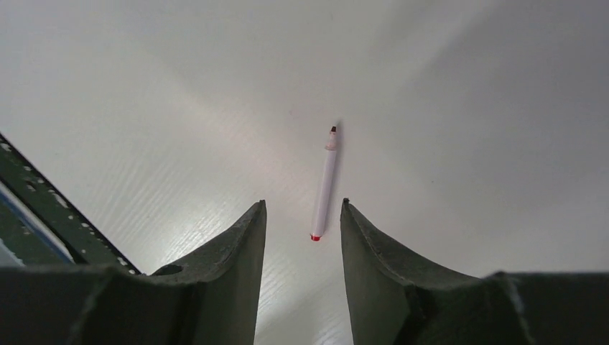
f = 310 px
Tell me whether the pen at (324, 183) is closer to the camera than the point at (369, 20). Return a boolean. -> false
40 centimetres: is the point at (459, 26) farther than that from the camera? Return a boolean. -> false
